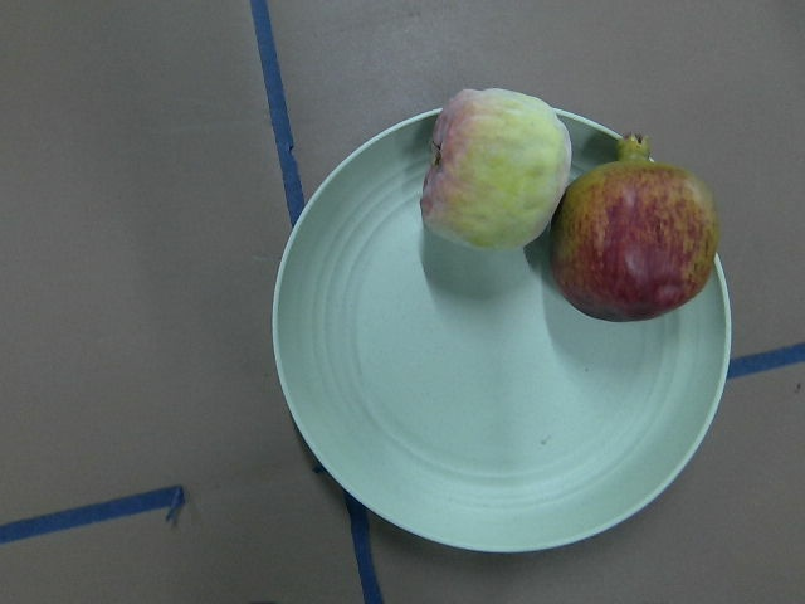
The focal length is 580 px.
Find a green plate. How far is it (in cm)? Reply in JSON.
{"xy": [493, 418], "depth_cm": 30.8}
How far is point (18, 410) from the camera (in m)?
0.321
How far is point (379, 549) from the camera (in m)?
0.306
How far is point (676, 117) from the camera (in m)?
0.333
